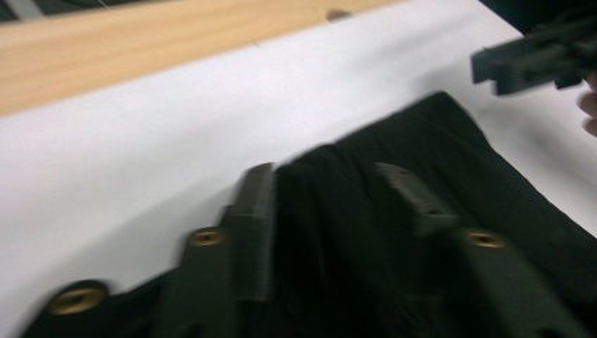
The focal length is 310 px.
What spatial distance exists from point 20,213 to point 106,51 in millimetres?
139

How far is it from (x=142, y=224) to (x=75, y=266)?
30mm

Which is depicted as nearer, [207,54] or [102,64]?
[102,64]

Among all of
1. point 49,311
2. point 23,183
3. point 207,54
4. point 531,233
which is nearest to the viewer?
point 49,311

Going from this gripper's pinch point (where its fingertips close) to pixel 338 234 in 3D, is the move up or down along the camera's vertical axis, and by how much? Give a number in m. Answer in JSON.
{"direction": "down", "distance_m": 0.027}

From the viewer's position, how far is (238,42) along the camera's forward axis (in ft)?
0.889

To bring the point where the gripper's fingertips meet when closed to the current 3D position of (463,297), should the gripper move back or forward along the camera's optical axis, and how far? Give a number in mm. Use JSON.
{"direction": "back", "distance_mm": 51}

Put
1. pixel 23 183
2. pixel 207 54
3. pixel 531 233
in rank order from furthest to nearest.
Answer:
1. pixel 207 54
2. pixel 531 233
3. pixel 23 183

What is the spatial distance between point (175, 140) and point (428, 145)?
6.76 inches

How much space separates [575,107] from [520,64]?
234 millimetres

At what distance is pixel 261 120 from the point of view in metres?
0.200

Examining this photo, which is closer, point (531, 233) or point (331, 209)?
point (331, 209)

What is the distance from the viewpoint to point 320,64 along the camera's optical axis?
0.828 ft

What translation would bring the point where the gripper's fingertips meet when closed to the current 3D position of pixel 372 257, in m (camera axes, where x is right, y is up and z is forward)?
(0.028, -0.037, 0.041)

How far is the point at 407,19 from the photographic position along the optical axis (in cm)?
34.8

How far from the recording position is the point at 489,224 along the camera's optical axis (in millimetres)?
202

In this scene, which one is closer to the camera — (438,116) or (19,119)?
(19,119)

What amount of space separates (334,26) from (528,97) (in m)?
0.227

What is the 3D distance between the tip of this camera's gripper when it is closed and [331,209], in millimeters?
55

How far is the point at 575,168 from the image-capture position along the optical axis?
28.2cm

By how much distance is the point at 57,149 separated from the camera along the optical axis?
0.150m

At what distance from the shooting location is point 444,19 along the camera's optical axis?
0.377 metres

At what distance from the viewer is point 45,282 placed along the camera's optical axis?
12.1 centimetres

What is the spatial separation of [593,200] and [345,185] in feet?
0.798

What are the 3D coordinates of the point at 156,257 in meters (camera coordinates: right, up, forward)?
(-0.064, -0.040, 0.138)

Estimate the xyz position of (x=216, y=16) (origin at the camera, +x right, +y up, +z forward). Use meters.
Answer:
(-0.076, 0.141, 0.281)

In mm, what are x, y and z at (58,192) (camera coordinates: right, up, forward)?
(-111, -11, 140)
